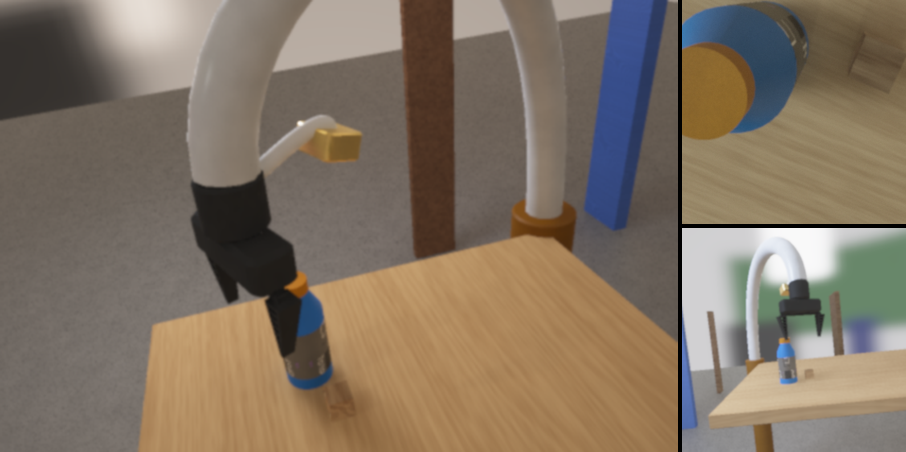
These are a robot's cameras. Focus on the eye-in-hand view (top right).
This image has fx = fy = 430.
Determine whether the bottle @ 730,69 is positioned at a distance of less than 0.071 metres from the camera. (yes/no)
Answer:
No
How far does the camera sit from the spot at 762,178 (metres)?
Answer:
The spot at 762,178 sits about 0.282 metres away.
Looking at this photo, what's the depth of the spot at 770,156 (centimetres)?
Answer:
It's about 27.8 centimetres away.
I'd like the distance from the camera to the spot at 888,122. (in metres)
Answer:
Its depth is about 0.263 metres.
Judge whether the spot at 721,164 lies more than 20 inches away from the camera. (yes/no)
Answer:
No
